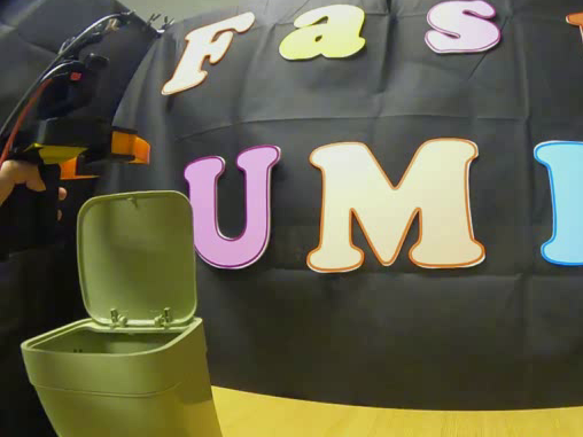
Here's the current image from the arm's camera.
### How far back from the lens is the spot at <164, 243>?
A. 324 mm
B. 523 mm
B. 523 mm

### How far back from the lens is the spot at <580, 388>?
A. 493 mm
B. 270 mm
A. 493 mm

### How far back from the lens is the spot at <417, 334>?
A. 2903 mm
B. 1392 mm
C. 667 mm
C. 667 mm

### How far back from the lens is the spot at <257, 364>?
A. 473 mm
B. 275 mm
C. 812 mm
C. 812 mm

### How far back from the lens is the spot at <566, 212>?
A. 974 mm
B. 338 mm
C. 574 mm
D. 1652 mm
C. 574 mm

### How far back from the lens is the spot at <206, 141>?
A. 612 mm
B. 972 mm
B. 972 mm

